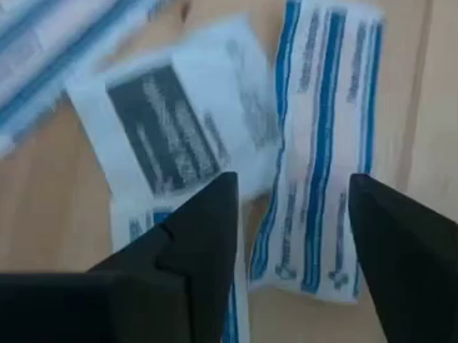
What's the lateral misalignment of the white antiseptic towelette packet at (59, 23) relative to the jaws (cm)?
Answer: 6.8 centimetres left
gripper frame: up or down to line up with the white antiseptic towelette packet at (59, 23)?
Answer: up
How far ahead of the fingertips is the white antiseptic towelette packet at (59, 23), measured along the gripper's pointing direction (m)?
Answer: 0.024 metres
